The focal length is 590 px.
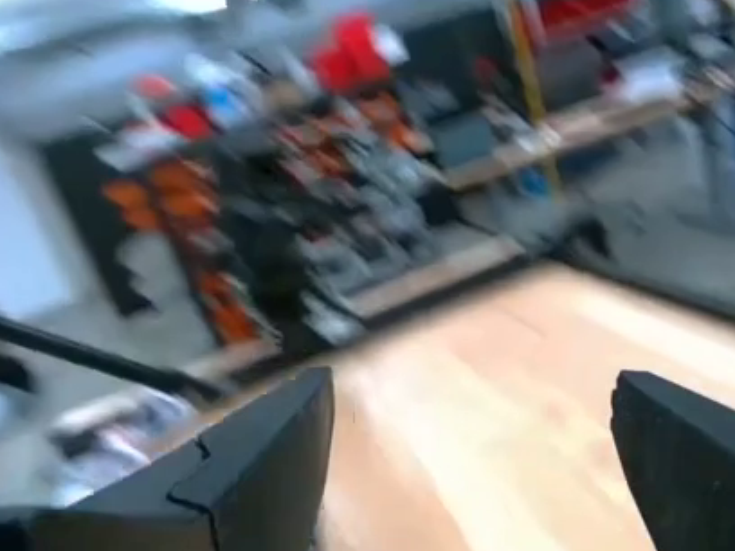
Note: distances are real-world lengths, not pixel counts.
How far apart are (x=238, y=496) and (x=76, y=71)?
4.903 metres

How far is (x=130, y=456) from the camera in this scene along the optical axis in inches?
23.41

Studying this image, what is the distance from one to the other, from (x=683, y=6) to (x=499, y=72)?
1.616m

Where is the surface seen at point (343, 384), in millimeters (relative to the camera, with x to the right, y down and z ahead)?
(-26, 125, 668)

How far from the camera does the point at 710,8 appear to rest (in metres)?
4.319

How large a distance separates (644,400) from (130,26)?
15.923 feet

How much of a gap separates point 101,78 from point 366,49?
2.672m

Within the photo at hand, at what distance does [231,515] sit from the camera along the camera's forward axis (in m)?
0.063

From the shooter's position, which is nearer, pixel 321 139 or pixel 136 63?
pixel 321 139

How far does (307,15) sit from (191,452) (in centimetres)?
469.9

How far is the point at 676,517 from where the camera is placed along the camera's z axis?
7.9 centimetres

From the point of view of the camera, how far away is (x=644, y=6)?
4.420 m

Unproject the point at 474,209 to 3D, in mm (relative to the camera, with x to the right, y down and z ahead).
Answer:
(745, -452, 3987)

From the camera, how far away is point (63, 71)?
427.7 cm

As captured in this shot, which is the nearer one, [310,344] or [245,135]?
[245,135]

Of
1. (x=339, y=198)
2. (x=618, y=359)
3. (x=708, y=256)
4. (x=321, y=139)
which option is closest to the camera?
(x=618, y=359)

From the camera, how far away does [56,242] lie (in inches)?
176.46

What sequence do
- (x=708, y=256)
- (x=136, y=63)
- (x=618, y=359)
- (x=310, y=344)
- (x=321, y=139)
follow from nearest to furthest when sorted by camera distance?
(x=618, y=359) < (x=310, y=344) < (x=321, y=139) < (x=708, y=256) < (x=136, y=63)

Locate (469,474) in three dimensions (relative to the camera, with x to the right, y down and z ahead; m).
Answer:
(0.078, 0.151, 0.433)

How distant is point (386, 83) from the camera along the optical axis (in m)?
2.529

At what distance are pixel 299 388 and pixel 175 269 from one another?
286.3 cm

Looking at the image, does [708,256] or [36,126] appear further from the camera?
[36,126]

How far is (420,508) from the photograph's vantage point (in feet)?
1.373
